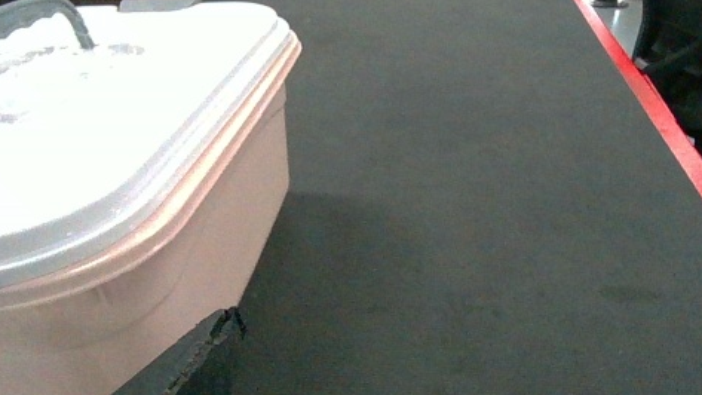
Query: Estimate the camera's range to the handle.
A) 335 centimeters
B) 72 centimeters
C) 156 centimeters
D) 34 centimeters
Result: D
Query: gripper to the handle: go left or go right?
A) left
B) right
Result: A
